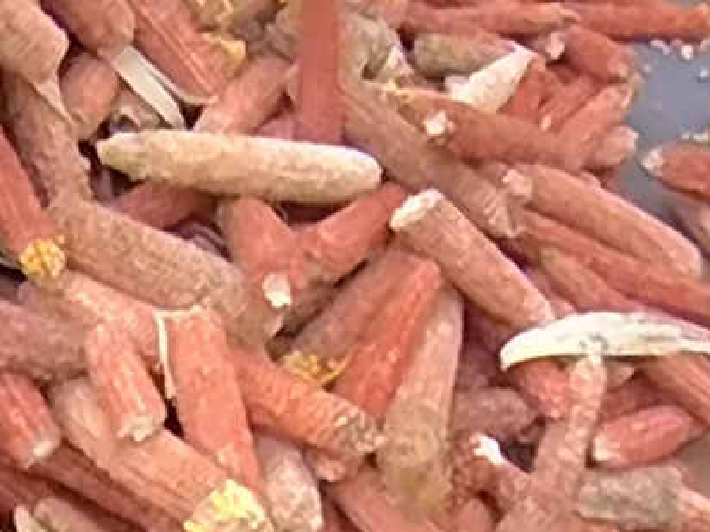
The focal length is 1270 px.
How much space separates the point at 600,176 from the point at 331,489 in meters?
0.428

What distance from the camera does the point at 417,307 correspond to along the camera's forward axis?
67.9 centimetres

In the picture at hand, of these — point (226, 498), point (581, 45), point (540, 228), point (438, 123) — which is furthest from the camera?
point (581, 45)

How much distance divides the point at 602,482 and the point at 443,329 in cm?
12.8

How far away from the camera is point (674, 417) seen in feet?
2.696

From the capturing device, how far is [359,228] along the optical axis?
27.26 inches

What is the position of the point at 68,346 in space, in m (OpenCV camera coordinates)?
(-0.135, 0.038, 0.584)

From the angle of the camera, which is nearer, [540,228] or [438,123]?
[438,123]

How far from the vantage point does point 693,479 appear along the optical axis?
83.0 centimetres

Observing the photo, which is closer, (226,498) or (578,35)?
(226,498)

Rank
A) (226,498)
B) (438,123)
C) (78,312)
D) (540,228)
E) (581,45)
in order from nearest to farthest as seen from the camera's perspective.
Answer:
(226,498), (78,312), (438,123), (540,228), (581,45)

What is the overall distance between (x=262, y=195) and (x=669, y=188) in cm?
39.1

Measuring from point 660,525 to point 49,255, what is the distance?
375mm

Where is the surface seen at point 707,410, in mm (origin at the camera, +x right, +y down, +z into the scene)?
(216, 90, 811)

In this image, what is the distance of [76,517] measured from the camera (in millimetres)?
611

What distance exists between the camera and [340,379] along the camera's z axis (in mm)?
655

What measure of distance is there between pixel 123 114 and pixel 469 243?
0.212 m

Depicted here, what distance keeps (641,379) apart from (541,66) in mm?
296

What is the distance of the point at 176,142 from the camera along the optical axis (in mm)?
662

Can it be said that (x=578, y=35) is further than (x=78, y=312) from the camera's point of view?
Yes

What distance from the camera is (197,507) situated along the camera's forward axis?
1.765 ft

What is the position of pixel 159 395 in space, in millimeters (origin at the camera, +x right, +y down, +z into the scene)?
(-88, 58, 562)

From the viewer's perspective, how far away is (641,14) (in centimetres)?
119.2
